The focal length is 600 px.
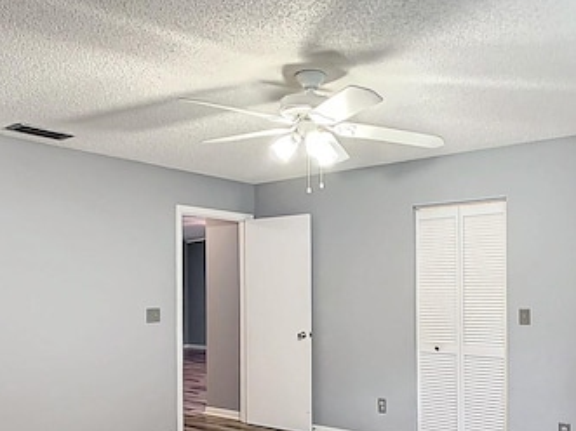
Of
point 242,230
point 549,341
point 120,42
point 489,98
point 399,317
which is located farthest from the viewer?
point 242,230

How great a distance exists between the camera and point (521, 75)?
3030 millimetres

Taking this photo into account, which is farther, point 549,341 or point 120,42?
point 549,341

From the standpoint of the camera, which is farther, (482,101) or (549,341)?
(549,341)

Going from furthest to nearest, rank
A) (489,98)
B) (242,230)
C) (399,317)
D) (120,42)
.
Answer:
1. (242,230)
2. (399,317)
3. (489,98)
4. (120,42)

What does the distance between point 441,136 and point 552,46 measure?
1654 mm

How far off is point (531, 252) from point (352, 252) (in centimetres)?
169

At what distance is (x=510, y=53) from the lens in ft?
9.00

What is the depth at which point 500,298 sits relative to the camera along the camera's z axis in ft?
14.9

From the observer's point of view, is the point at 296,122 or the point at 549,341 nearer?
the point at 296,122

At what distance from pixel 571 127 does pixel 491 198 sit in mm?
844

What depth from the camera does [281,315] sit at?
19.1ft

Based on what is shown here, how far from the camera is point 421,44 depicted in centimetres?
268

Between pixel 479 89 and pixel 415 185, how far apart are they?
187 centimetres

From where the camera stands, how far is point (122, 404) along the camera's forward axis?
5.01 meters

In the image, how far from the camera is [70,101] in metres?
3.68

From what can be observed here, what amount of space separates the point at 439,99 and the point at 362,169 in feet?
6.65

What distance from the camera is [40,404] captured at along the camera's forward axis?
4500 mm

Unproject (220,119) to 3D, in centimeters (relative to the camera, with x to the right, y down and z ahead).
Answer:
(-42, -60, 395)

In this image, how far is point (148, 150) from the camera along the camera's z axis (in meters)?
4.91

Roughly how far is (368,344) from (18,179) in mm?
3098

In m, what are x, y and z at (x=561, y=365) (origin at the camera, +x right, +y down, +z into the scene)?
(1.99, 1.09, 4.09)

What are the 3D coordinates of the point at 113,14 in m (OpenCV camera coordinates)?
(-0.67, -0.78, 2.51)
